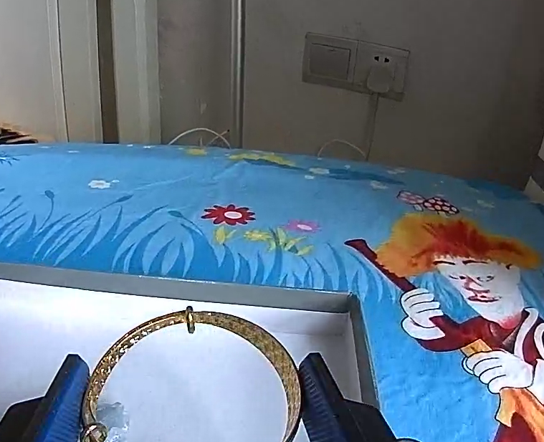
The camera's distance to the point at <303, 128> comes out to 791 millimetres.
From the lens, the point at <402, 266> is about 321 millimetres away.
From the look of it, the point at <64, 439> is 80 millimetres from the camera.
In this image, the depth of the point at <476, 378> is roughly 229 millimetres.
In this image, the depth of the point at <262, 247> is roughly 323 millimetres.
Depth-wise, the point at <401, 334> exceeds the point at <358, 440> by 182 millimetres.
